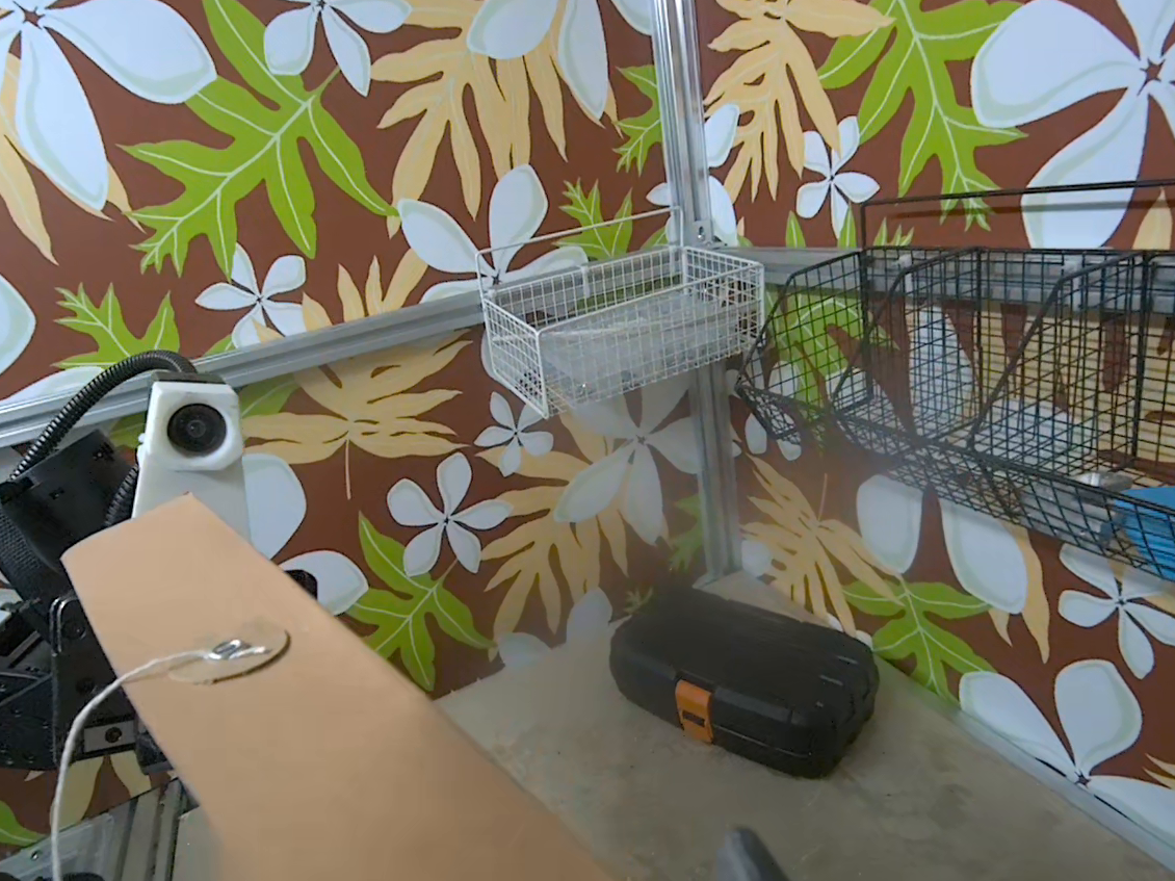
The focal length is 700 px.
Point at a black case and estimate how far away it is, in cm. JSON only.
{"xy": [777, 678], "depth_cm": 65.3}
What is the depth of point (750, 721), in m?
0.64
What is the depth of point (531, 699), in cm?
79.8
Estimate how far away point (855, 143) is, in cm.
61.8
